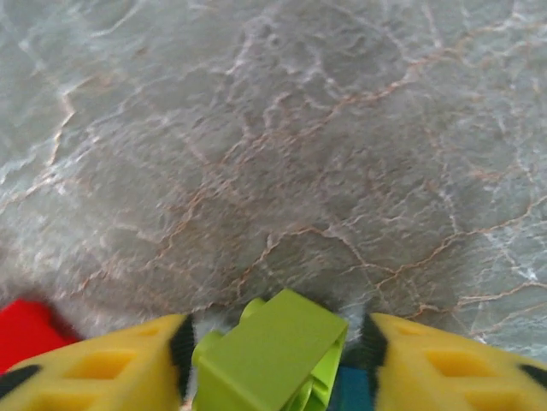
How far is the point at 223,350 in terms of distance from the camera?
0.068 m

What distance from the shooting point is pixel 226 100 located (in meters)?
0.073

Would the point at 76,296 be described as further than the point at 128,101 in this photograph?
Yes

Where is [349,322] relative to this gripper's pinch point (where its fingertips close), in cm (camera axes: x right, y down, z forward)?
(2.0, -0.2, -0.1)

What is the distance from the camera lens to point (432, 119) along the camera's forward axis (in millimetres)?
70

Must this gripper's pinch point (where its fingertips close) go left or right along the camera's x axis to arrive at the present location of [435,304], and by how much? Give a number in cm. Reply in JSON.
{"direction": "right", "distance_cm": 4.1}

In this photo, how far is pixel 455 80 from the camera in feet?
0.217

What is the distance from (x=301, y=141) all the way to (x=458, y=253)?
0.047 meters

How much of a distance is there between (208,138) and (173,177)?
0.014m

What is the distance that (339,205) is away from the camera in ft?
0.261

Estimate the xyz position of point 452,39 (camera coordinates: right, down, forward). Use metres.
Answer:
(0.034, -0.031, 0.064)

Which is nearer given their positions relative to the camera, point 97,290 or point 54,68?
point 54,68

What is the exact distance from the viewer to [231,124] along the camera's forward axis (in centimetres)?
7.5

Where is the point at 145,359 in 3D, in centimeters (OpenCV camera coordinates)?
(-2.6, 3.1, 6.6)

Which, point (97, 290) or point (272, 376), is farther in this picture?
point (97, 290)

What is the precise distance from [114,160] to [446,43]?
0.078 meters

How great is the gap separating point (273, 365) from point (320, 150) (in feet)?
0.151

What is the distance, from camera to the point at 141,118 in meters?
0.077

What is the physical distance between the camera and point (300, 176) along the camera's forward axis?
7.8cm

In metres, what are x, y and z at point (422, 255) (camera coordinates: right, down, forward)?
(0.036, 0.013, 0.082)

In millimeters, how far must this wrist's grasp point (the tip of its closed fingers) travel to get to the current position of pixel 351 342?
22

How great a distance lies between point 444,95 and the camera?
0.221ft

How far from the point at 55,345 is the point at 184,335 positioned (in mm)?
45

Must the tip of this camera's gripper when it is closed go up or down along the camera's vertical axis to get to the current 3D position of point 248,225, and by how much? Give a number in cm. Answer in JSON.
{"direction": "up", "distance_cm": 2.9}

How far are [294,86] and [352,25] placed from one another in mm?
16
